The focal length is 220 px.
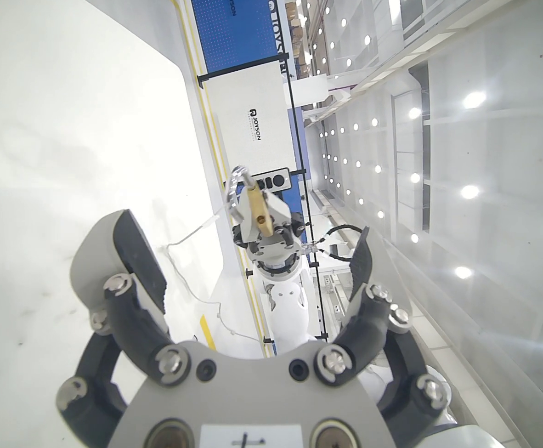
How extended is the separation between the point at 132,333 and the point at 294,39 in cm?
794.3

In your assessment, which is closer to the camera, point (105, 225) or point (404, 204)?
point (105, 225)

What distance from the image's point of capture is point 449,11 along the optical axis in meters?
2.966

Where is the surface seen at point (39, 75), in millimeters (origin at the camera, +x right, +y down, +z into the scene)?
(-228, -146, 180)

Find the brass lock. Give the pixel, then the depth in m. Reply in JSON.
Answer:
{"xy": [258, 206], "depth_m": 0.211}

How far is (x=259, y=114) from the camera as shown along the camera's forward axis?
2.521m

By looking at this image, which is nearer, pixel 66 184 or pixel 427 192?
pixel 66 184

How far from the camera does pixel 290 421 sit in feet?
0.171

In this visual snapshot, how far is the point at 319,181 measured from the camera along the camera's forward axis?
786.1 centimetres

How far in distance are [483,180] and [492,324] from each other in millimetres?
2378

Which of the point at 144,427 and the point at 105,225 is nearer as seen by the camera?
the point at 144,427

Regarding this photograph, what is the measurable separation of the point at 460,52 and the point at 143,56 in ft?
16.304

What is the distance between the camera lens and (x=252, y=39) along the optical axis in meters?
2.197

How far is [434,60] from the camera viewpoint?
371.6 cm

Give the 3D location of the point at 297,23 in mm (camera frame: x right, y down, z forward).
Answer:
(731, -5532, 5721)

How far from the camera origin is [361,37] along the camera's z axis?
477.7cm

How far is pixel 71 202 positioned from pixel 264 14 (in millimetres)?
2846

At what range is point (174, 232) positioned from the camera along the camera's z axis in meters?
0.430
